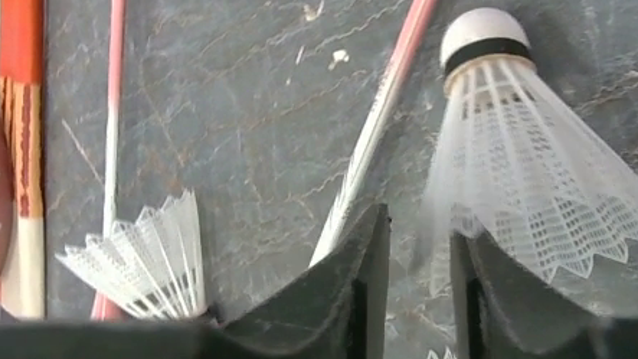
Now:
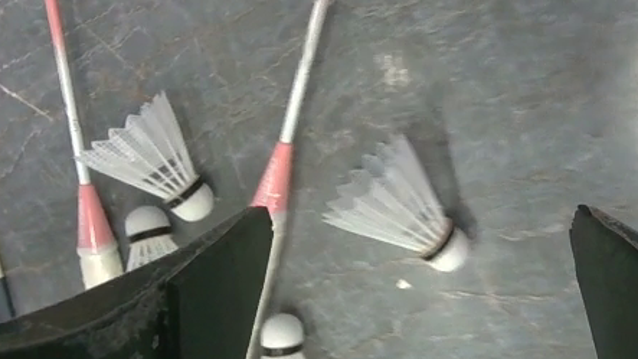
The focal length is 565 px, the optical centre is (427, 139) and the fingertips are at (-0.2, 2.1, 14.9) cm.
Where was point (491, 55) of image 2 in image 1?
out of view
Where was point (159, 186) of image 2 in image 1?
[154, 313]
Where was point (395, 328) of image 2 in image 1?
out of view
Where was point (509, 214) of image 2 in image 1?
out of view
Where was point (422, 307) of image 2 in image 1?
out of view
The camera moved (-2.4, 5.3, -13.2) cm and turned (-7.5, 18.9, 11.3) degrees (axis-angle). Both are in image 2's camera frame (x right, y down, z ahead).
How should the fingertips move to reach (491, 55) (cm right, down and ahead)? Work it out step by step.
Match in image 1: out of view, so can't triangulate
Depth by eye ≈ 30.4 cm
Right of the camera = (x - centre x) · depth / focal length = (491 - 427) · 30.4 / 565 = 3.4 cm
Down from the camera = (y - centre y) · depth / focal length = (55 - 139) · 30.4 / 565 = -4.5 cm
From the fingertips = (right, down, depth) - fingertips = (3.4, -4.5, 30.4) - (-0.2, 2.1, 14.9) = (3.6, -6.6, 15.5) cm
Between the fingers? no
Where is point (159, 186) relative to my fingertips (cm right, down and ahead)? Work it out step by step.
Match in image 1: (154, 313)
Lens distortion: small
Without the rotation = (154, 313) rotated by (7.5, -18.9, -11.3) degrees = (-65, 346)
Parallax in x = -65 - 159 = -224 px
Pixels from centre = -65 - 427 = -492 px
Depth = (focal length · move right - pixels from centre · move ahead) / parallax = (565 · (-2.4) - (-492) · (-13.2)) / (-224) = (-1356 - 6494.4) / (-224) = -7850.4 / (-224) = 35.0 cm
Right of the camera ≈ -16.8 cm
Down from the camera ≈ 2.9 cm
From the fingertips = (right, down, depth) - fingertips = (-16.8, 2.9, 35.0) - (-0.2, 2.1, 14.9) = (-16.6, 0.8, 20.1) cm
Between the fingers? no
